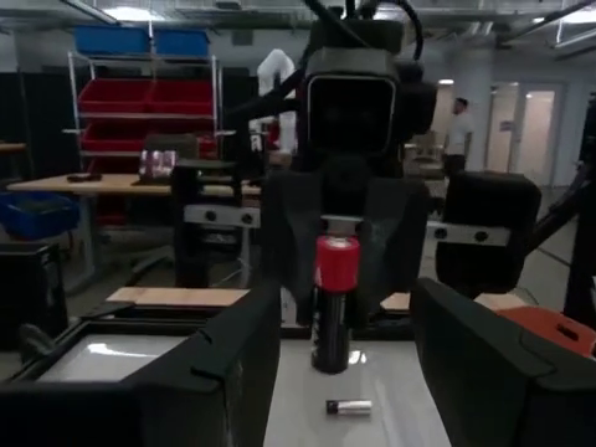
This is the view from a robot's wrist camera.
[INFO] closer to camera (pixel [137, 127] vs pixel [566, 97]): Pixel [137, 127]
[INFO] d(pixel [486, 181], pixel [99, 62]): 4.36 m
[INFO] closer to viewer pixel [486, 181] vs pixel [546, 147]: Pixel [486, 181]
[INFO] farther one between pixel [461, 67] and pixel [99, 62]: Pixel [461, 67]
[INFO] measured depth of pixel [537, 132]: 4.98 m
